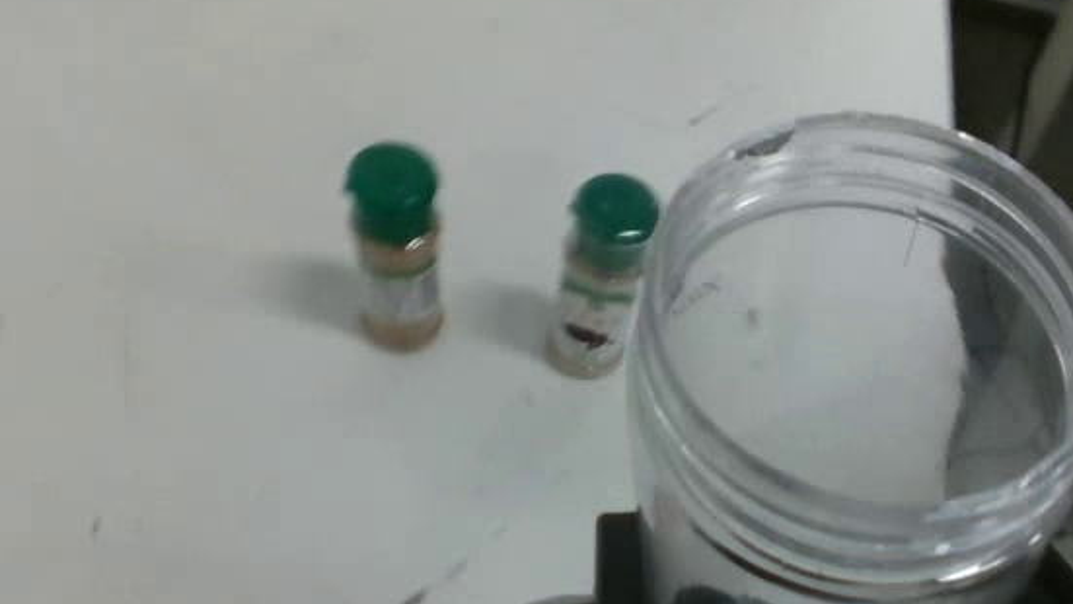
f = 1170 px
Prompt: How wide does the jar seen at (392, 176) measure? Roughly is fine.
Response: 3 cm.

